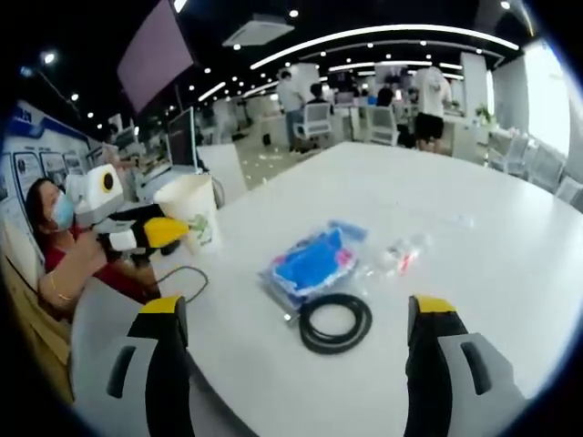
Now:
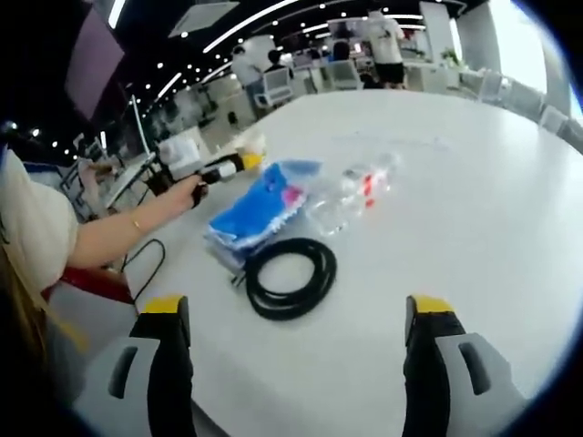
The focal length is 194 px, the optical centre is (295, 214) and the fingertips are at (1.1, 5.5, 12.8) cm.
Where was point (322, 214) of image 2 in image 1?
[367, 279]
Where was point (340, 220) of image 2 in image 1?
[381, 286]
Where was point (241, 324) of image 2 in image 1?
[292, 355]
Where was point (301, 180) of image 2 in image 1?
[351, 245]
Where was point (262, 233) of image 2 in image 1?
[319, 286]
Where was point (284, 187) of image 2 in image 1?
[339, 249]
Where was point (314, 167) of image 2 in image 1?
[362, 234]
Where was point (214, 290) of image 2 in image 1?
[267, 324]
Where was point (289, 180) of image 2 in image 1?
[344, 244]
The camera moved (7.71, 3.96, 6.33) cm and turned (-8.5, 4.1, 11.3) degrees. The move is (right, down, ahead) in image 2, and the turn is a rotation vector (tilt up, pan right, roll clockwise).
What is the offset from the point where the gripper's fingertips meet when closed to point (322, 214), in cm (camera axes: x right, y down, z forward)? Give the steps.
Match in image 1: (367, 279)
Lens distortion: too large to triangulate
Estimated depth ≈ 26.0 cm
Right of the camera = (x - centre x) × depth / focal length = (322 - 295) × 26.0 / 194 = 3.6 cm
Down from the camera = (y - centre y) × depth / focal length = (214 - 214) × 26.0 / 194 = 0.0 cm
From the fingertips = (right, down, depth) - fingertips = (3.6, 0.0, 26.0) - (1.1, 5.5, 12.8) = (2.5, -5.5, 13.2) cm
Is that point where the fingertips would close? no
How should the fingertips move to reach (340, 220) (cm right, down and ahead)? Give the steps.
Match in image 1: (381, 286)
Lens distortion: too large to triangulate
Estimated depth ≈ 24.9 cm
Right of the camera = (x - centre x) × depth / focal length = (340 - 295) × 24.9 / 194 = 5.8 cm
Down from the camera = (y - centre y) × depth / focal length = (220 - 214) × 24.9 / 194 = 0.8 cm
From the fingertips = (right, down, depth) - fingertips = (5.8, 0.8, 24.9) - (1.1, 5.5, 12.8) = (4.7, -4.7, 12.1) cm
Is that point where the fingertips would close? no
